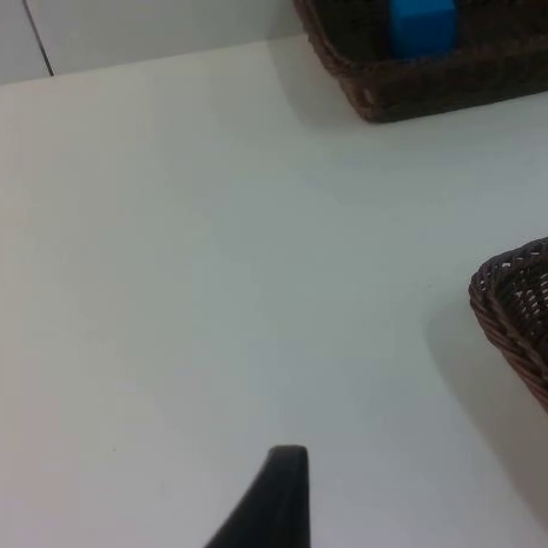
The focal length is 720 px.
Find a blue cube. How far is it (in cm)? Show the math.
Position in the image: (422, 24)
Edges: (390, 28), (455, 28)
Apparent span = 455 - 390 = 65 px
True span ≈ 5.7 cm
Distance from the camera = focal length * true span / apparent span = 720 * 5.7 / 65 = 63.1 cm
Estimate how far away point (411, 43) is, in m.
0.65
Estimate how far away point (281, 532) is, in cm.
9.1
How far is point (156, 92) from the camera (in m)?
0.70
